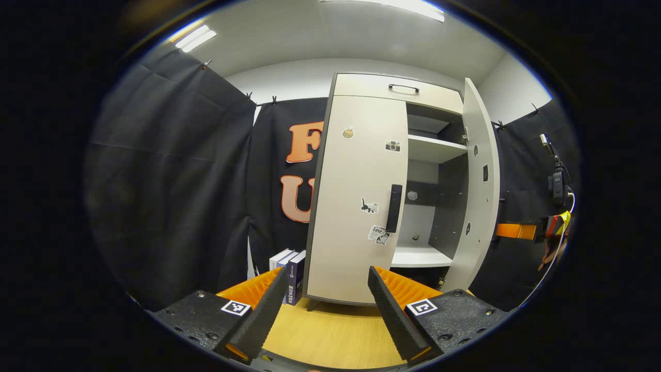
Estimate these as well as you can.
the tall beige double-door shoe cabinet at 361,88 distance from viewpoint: 19.1 in
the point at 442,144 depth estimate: 17.2 in
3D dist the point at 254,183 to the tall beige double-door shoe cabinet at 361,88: 39.1 in
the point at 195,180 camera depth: 26.5 in
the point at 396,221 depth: 16.1 in
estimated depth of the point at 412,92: 17.7 in
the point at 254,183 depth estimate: 44.3 in
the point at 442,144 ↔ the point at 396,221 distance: 13.0 in
